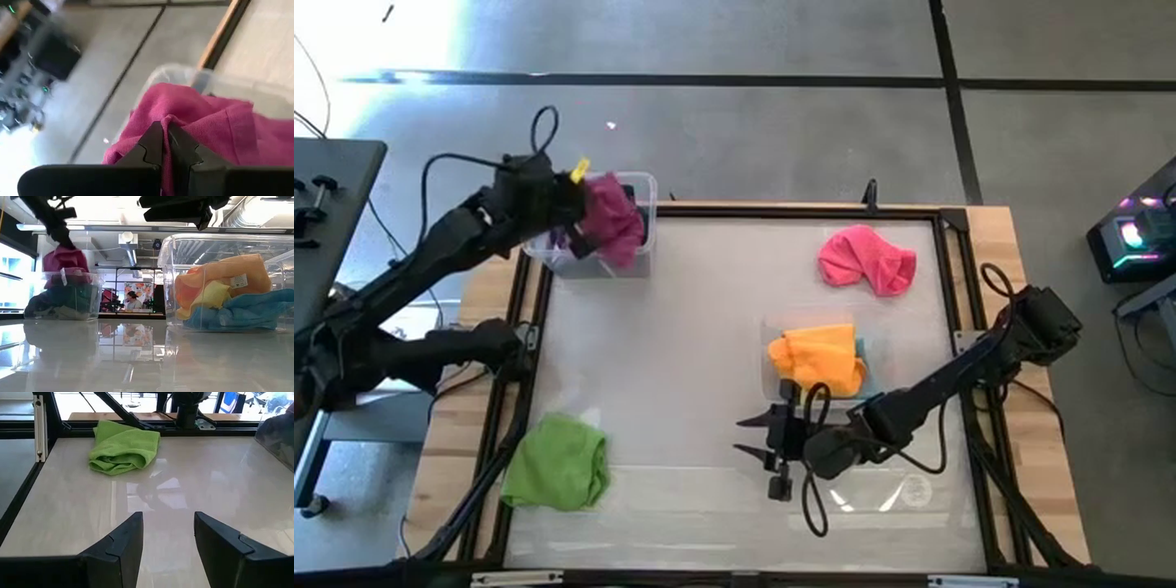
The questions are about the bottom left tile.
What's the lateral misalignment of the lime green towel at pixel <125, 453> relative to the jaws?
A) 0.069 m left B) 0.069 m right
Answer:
A) 0.069 m left
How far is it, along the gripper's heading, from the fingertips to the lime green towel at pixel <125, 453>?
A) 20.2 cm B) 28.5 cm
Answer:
B) 28.5 cm
